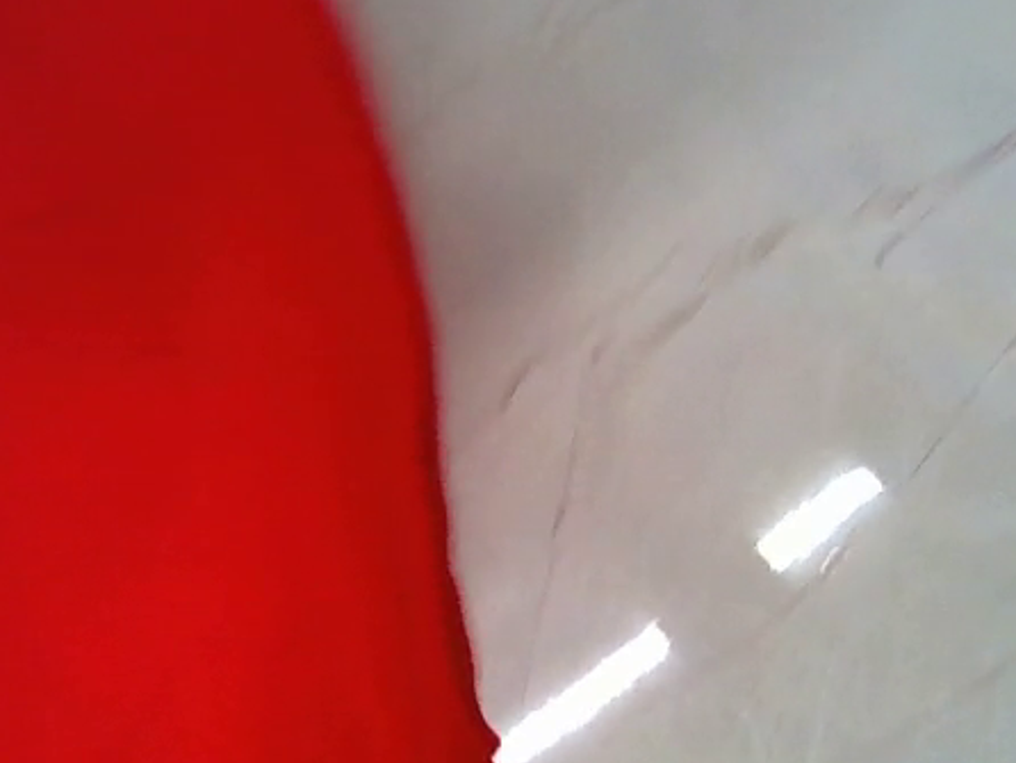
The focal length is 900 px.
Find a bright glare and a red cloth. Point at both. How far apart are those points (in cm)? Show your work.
Bright glare: at (814, 524), depth ≈ 16.6 cm
Red cloth: at (89, 600), depth ≈ 17.0 cm
Difference in the image plane ≈ 13.7 cm
Depth difference = 17.0 - 16.6 = 0.4 cm
Total distance = sqrt(difference in the image plane^2 + depth difference^2) = sqrt(13.7^2 + 0.4^2) = 13.7 cm
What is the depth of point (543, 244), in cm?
15.5
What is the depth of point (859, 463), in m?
0.162
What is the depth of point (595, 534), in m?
0.169
